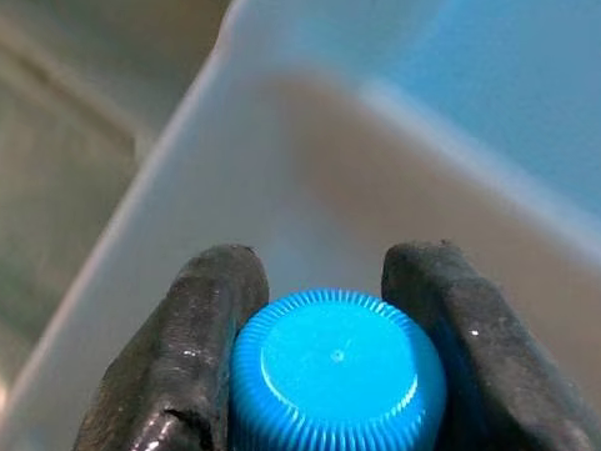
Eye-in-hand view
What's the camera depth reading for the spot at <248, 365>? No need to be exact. 7 centimeters
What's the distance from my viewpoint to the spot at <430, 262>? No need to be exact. 8 centimeters
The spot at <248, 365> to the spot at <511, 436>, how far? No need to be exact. 3 centimeters
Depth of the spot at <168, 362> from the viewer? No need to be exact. 6 centimeters
